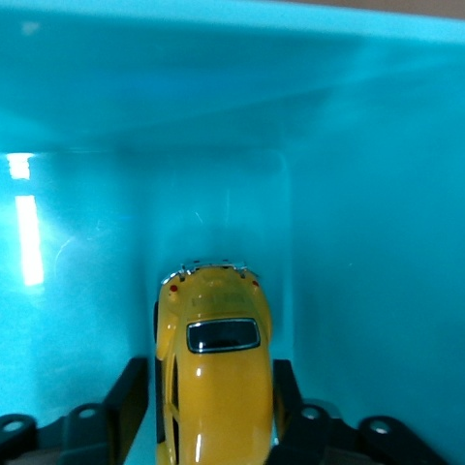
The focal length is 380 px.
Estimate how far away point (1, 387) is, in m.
0.14
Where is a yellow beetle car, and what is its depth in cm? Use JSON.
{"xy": [214, 363], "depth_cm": 12.4}
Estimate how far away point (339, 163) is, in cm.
13.3
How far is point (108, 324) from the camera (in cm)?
15.2
